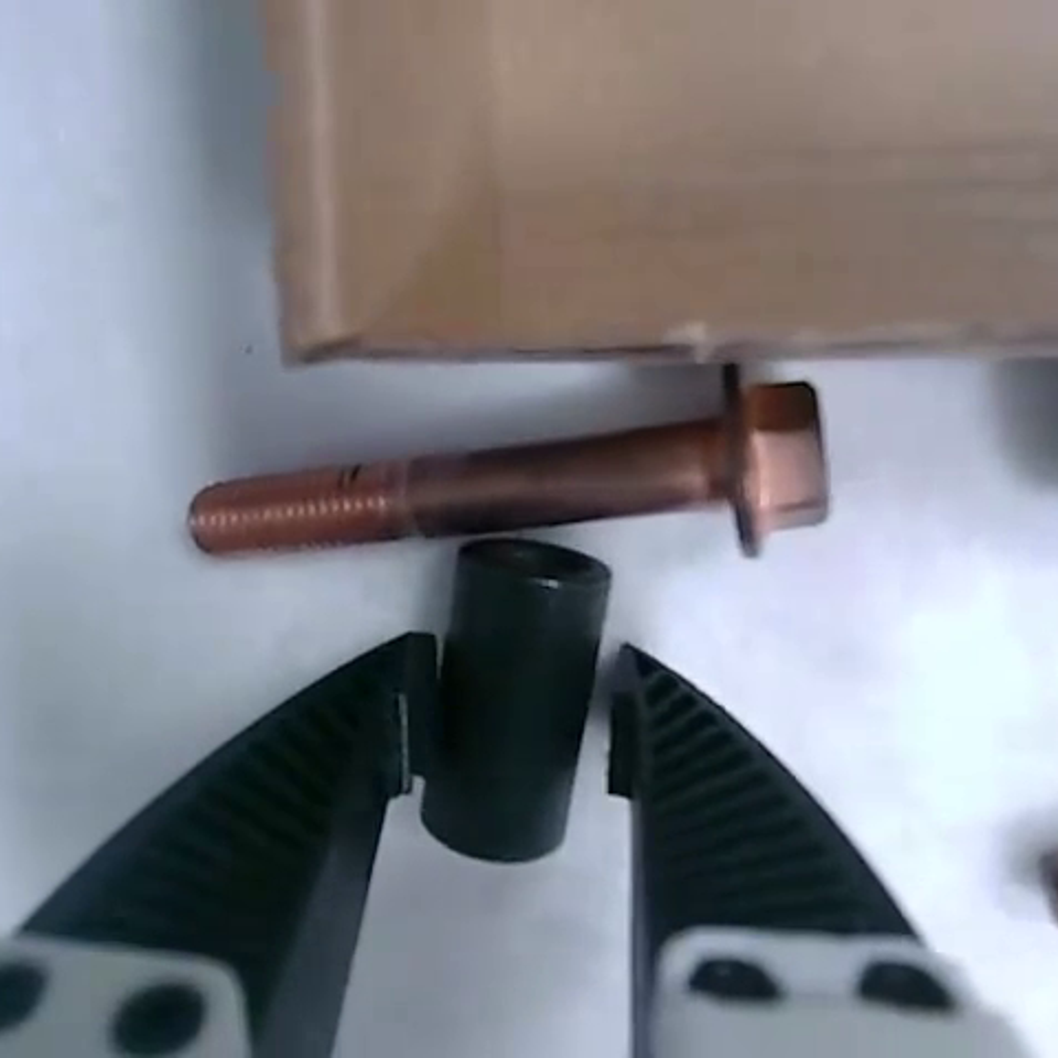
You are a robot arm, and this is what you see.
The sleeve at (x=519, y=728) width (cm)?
My estimate is 1.8cm.
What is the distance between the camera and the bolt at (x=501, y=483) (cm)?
Close to 10.8cm.
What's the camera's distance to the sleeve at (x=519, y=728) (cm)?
It's about 11.4cm away.
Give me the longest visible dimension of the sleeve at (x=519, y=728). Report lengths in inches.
Best guess, 1.5in.
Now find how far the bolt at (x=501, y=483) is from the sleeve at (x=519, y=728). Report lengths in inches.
Approximately 1.1in.
